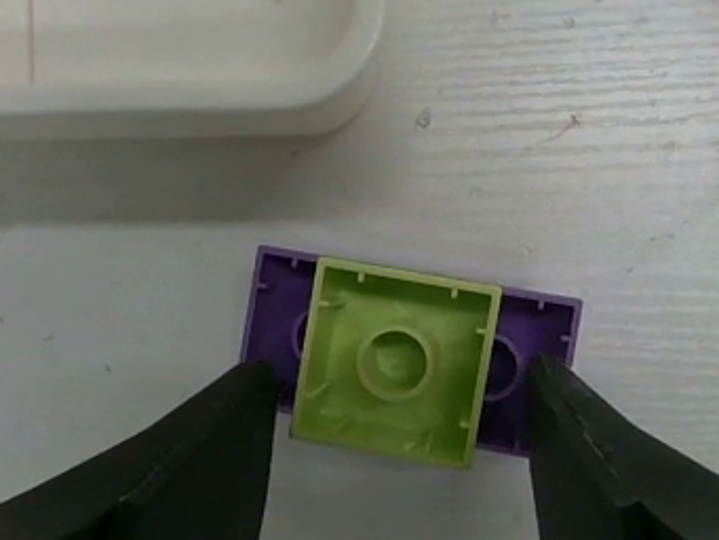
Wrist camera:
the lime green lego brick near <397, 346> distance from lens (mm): 144
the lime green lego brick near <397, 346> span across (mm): 31
